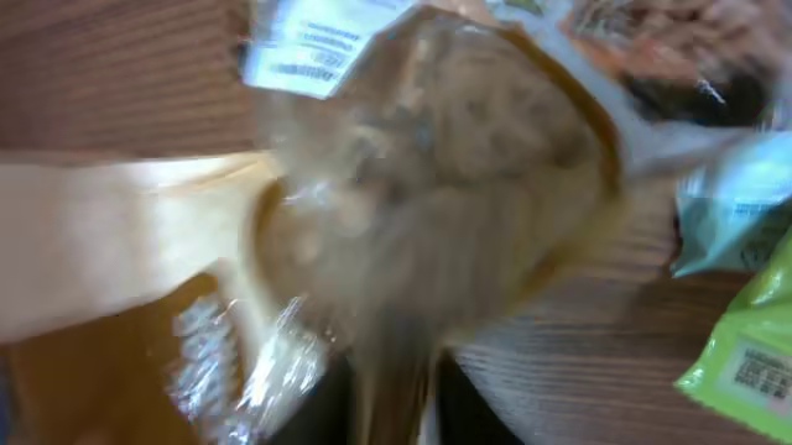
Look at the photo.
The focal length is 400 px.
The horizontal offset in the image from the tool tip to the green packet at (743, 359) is 10 cm to the right.
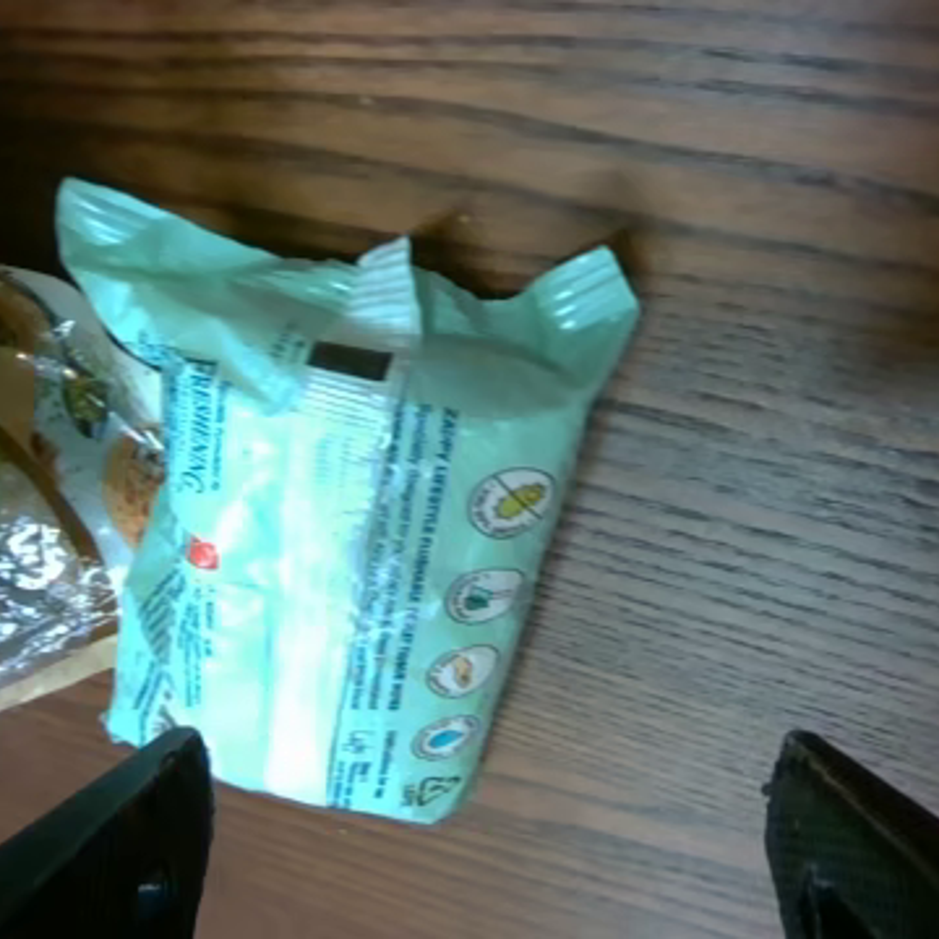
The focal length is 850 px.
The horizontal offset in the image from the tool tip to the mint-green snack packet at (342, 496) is 2 cm to the left.
